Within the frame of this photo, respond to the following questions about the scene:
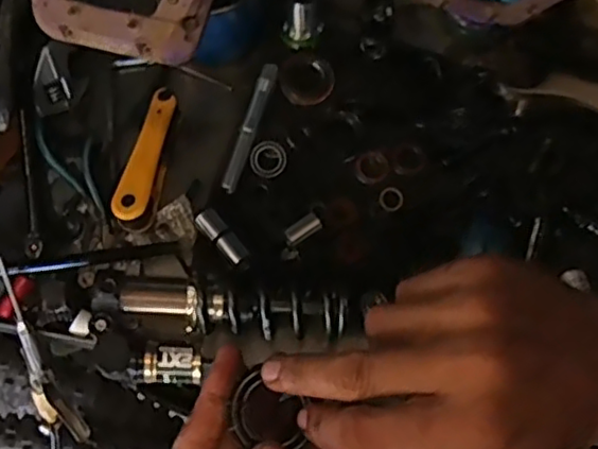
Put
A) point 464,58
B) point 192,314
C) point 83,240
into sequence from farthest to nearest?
point 464,58 → point 83,240 → point 192,314

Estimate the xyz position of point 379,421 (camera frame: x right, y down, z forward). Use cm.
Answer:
(3.2, 8.0, 27.6)

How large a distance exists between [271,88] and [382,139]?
111 millimetres

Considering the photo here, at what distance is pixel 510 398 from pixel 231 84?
447 millimetres

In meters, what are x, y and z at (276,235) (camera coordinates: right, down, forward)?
(-0.020, 0.009, 0.582)

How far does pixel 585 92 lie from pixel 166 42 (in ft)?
1.391

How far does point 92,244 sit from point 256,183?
0.502 feet

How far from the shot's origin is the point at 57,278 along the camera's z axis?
0.544 meters

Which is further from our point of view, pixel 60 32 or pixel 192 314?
pixel 192 314

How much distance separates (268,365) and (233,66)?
1.302 ft

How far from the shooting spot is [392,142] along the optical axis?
2.023ft

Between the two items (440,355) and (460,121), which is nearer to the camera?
(440,355)

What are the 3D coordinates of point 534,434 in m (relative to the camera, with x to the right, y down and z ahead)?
(0.092, 0.082, 0.274)

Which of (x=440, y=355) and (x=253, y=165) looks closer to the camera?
(x=440, y=355)

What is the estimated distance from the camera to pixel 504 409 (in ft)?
0.865

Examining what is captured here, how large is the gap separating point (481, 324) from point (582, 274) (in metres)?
0.334

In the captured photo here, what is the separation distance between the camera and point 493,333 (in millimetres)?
270

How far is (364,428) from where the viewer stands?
0.910 feet

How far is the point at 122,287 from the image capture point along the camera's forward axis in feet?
1.676

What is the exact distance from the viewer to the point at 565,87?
599 mm

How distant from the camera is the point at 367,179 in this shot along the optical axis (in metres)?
0.608

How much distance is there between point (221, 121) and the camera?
2.056ft

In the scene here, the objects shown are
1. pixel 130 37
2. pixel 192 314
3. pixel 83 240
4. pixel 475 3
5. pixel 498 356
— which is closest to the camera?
pixel 498 356
